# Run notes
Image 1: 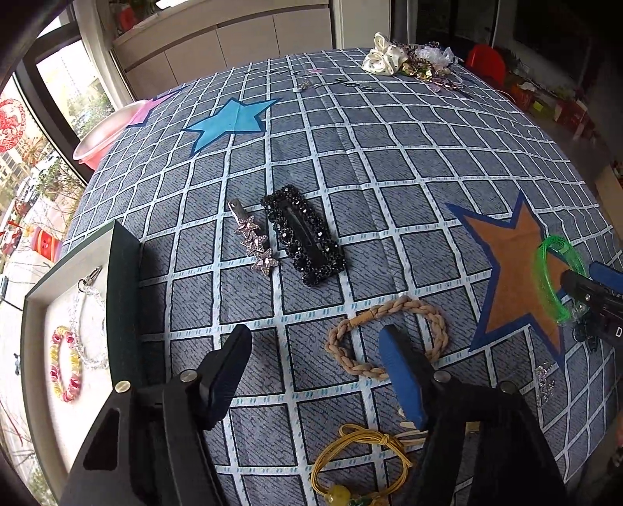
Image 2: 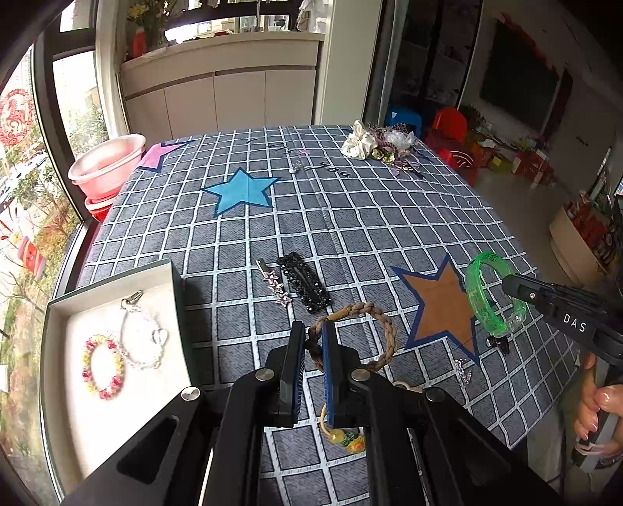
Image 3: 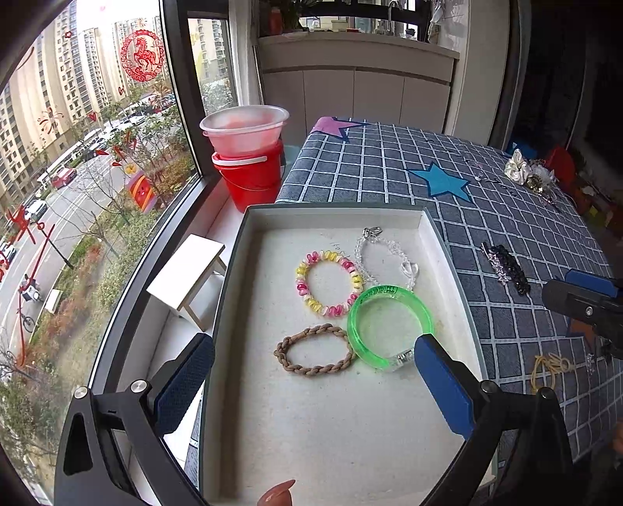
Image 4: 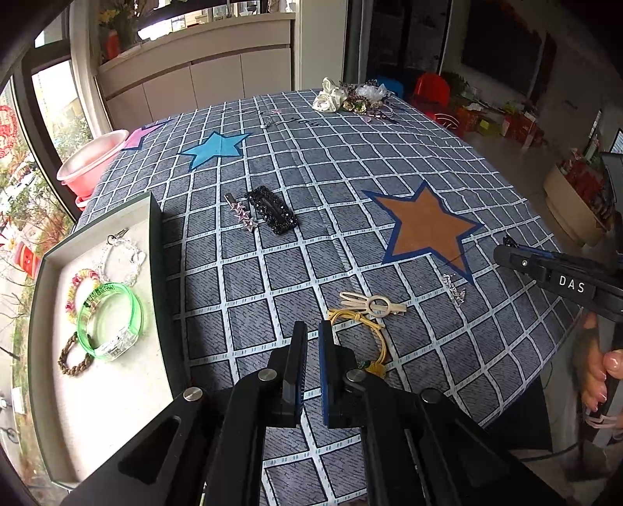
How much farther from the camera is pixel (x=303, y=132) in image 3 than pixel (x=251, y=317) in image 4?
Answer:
1165 mm
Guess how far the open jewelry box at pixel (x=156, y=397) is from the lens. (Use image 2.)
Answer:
around 159 mm
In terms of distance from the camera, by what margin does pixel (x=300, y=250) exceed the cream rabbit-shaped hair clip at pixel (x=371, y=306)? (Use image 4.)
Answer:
around 33 mm
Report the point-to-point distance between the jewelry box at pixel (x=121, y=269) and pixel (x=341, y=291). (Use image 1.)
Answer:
around 150 mm
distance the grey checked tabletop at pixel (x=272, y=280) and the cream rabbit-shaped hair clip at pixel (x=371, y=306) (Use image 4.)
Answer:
around 85 mm
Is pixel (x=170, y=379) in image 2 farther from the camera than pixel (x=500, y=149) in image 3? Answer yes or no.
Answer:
no
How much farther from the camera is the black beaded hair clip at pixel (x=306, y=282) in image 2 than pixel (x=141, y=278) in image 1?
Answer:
102 mm
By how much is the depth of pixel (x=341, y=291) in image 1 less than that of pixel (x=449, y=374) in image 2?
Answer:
69 mm
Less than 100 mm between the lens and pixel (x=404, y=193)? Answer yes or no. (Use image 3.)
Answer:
no
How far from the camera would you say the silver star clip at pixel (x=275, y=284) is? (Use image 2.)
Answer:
around 246 mm
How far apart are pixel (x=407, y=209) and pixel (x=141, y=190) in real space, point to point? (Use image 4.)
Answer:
around 367 mm
